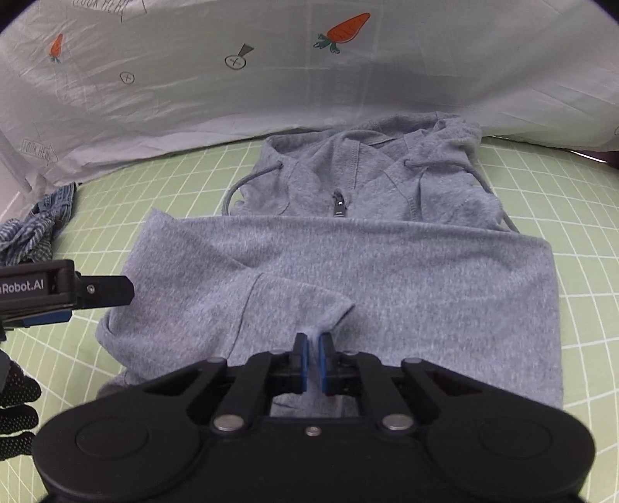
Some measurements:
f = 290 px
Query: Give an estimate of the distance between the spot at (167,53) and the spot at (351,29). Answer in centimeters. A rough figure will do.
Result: 24 centimeters
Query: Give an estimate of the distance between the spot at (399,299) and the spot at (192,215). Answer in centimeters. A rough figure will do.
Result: 24 centimeters
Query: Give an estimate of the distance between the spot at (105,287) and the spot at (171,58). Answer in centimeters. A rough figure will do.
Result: 33 centimeters
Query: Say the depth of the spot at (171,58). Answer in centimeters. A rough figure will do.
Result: 27 centimeters
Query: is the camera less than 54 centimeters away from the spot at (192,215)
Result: yes
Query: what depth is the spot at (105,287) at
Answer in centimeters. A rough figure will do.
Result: 13 centimeters
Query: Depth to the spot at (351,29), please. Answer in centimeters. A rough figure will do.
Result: 23 centimeters
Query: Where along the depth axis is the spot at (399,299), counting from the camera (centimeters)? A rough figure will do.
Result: 18 centimeters
